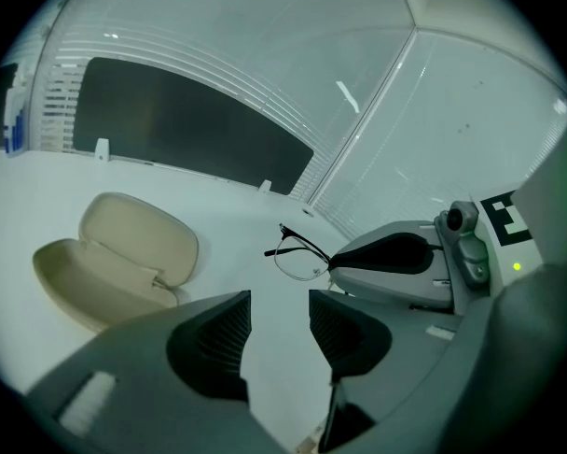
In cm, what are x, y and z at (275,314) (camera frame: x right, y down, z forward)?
(-1.1, 12.9, 18.9)

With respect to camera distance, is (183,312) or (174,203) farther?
(174,203)

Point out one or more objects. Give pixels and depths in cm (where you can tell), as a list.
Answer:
- dark panel (186, 118): 26.7 cm
- case (122, 258)
- white bench (215, 184): 40.6 cm

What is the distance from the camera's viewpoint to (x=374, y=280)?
0.299ft

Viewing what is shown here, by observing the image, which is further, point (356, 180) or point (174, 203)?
point (356, 180)

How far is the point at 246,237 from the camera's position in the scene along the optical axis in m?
0.294

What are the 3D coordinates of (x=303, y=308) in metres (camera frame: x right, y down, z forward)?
(0.034, 0.140, 0.222)

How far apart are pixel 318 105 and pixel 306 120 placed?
0.302 ft

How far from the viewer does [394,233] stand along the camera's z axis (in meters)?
0.107

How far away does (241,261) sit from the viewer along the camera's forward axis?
23.6 cm

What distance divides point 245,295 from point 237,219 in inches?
10.16

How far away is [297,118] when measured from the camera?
0.473 meters

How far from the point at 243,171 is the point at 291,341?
0.493 metres

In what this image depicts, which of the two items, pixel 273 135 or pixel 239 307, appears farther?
pixel 273 135

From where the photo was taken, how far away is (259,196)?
51.2 centimetres

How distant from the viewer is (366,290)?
0.308 ft

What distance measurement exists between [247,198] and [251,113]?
26.8 cm

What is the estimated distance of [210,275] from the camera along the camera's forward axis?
18.4 centimetres
